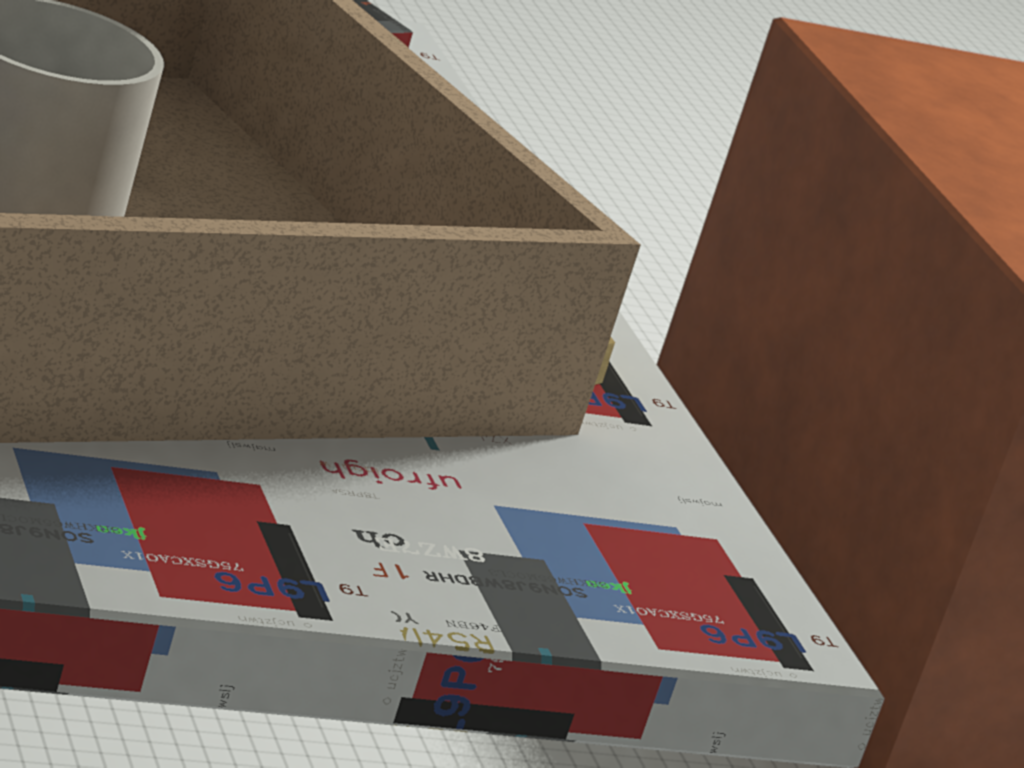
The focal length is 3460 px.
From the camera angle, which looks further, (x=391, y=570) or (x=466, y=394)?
(x=466, y=394)

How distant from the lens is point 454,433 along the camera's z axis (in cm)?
118.2

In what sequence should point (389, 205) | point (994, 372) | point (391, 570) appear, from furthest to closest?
point (994, 372) > point (389, 205) > point (391, 570)

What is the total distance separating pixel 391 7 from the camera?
3675 millimetres

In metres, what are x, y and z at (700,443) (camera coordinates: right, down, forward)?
(0.067, 0.021, 1.237)

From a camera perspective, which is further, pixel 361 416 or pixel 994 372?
pixel 994 372

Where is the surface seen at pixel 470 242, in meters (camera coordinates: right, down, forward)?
(-0.014, -0.047, 1.143)

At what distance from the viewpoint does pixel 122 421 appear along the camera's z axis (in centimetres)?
110.3

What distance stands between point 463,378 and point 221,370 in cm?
9.6

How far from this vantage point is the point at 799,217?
2.622 meters

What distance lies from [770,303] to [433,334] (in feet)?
4.962

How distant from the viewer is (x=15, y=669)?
3.297 feet

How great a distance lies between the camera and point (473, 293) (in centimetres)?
115.5

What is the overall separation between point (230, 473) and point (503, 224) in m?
0.174

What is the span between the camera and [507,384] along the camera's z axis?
3.883 ft

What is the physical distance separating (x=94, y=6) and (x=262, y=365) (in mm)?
300

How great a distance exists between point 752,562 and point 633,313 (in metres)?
1.937

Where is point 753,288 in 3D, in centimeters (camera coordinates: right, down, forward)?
(18.7, -7.4, 268.0)

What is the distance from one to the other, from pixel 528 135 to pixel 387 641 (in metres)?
2.420

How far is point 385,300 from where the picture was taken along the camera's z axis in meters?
1.136

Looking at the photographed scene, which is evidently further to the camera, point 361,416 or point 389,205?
point 389,205

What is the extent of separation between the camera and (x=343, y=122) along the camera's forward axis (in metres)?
1.318

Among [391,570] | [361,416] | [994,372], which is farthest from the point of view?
[994,372]
